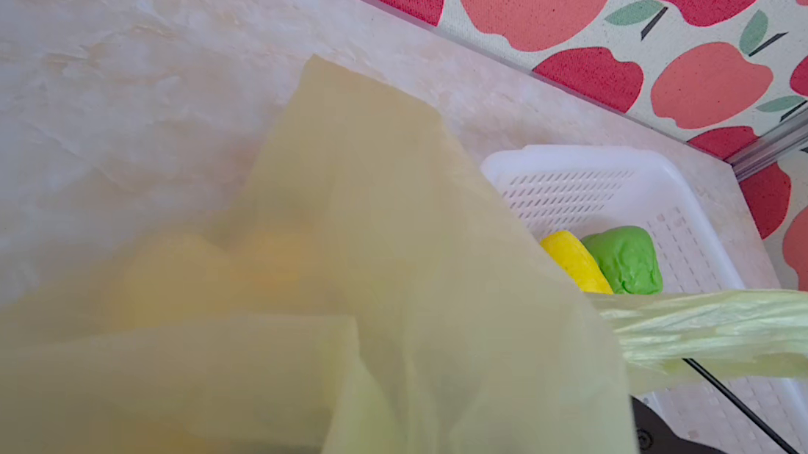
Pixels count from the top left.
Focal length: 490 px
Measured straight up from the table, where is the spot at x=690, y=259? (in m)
0.073 meters.

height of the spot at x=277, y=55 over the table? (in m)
0.000 meters.

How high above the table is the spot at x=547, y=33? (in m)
0.031 meters.

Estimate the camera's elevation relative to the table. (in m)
0.307 meters.

